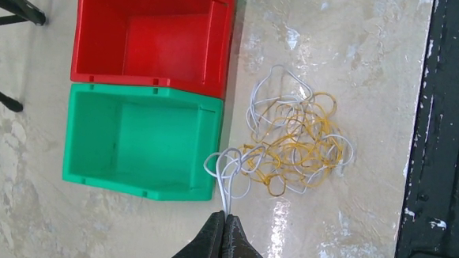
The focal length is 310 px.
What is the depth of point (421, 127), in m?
0.31
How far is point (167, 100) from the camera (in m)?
0.35
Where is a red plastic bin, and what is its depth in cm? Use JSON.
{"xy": [148, 31], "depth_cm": 41.6}
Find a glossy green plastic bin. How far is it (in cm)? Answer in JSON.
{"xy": [139, 140], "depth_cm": 42.9}
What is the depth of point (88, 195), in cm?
46.4
